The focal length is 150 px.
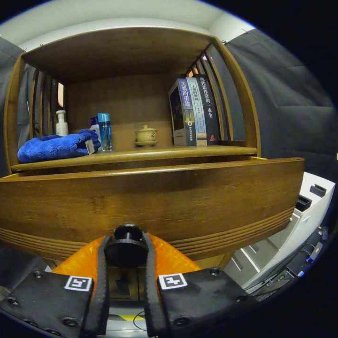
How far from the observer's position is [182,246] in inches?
6.00

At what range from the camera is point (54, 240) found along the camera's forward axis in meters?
0.123

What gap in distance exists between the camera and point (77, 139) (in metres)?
0.259

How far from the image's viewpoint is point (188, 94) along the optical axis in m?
0.413

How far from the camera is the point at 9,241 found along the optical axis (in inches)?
4.01

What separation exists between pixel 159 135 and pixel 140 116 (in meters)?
0.112

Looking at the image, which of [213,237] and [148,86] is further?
[148,86]

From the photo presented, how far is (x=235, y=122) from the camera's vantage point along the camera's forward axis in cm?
41.4

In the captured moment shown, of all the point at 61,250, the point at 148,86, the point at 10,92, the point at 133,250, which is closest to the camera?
the point at 133,250

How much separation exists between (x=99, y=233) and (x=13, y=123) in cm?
35.2

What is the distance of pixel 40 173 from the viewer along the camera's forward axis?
24.2 centimetres

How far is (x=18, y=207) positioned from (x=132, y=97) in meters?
0.598

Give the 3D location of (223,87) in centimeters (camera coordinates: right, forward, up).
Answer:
(18.1, 37.3, 26.9)

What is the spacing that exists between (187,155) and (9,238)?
12.92 inches

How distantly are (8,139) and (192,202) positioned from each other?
0.385m

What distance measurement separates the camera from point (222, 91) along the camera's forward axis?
376 mm

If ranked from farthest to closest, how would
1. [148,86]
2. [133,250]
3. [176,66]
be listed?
1. [148,86]
2. [176,66]
3. [133,250]

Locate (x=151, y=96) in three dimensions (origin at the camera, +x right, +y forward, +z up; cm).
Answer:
(-5.1, 57.3, 34.8)

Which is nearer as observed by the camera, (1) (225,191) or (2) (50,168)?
(1) (225,191)

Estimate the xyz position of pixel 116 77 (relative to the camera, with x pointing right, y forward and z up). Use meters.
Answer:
(-0.190, 0.529, 0.460)

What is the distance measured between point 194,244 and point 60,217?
0.150 m

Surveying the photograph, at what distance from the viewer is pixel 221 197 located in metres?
0.150
